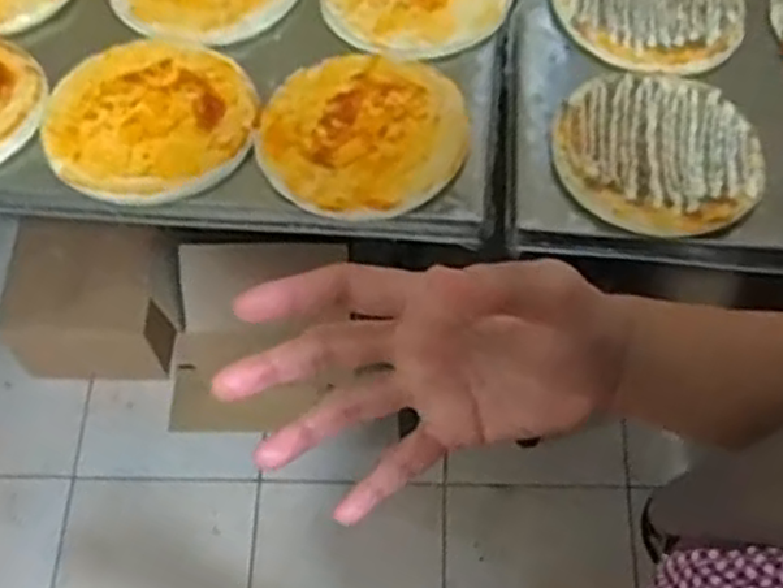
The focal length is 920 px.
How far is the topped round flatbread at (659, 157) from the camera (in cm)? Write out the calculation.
Opposite edges: (550, 156), (764, 157)
Physical span ≈ 20.5 cm
Span in pixels = √((764 - 550)² + (157 - 156)²) = 214 px
Distance = focal length × physical span / span in pixels = 920 × 20.5 / 214 = 88.1 cm
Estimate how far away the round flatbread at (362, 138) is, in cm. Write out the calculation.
Opposite edges: (254, 140), (470, 140)
Physical span ≈ 21.0 cm
Span in pixels = 470 - 254 = 216 px
Distance = focal length × physical span / span in pixels = 920 × 21.0 / 216 = 89.4 cm
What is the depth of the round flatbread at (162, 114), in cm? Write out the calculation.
Opposite edges: (42, 123), (257, 123)
Physical span ≈ 21.1 cm
Span in pixels = 257 - 42 = 215 px
Distance = focal length × physical span / span in pixels = 920 × 21.1 / 215 = 90.3 cm
